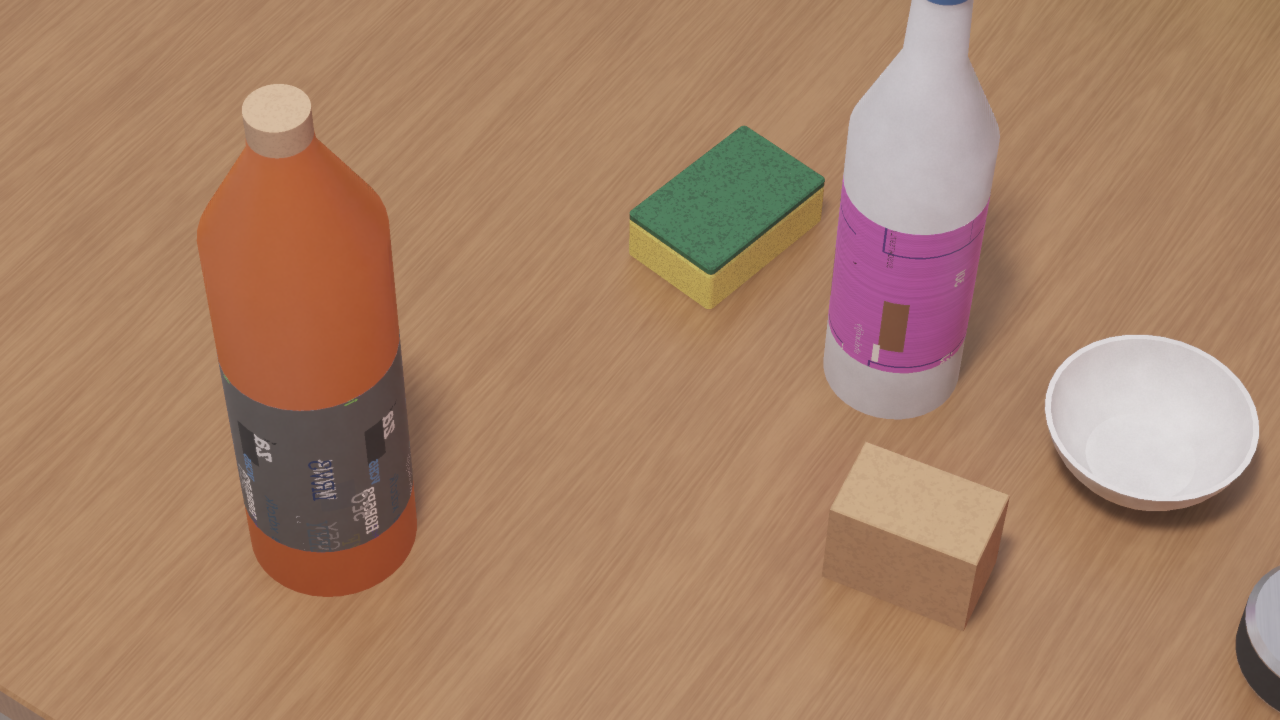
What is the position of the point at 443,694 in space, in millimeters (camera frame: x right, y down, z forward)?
(-99, 169, 1267)

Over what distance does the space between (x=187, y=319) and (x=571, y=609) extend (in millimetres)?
295

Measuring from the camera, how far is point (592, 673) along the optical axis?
127.6 cm

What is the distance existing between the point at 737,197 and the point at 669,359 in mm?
105

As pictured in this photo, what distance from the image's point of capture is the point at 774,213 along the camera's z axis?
143.2cm

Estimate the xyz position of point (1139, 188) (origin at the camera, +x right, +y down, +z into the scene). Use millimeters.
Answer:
(298, -102, 1499)

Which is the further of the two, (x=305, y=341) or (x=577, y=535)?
(x=577, y=535)

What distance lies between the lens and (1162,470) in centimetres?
135.9

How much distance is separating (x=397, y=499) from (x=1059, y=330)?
401 mm

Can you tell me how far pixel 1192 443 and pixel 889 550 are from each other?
0.206 m

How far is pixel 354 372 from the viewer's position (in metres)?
1.177

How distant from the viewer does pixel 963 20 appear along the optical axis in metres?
1.193

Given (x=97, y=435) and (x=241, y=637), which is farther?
(x=97, y=435)

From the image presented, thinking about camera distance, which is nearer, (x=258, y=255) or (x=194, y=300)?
(x=258, y=255)

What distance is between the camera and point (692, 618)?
1.298 metres

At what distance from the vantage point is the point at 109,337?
55.68 inches

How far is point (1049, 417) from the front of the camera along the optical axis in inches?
52.55
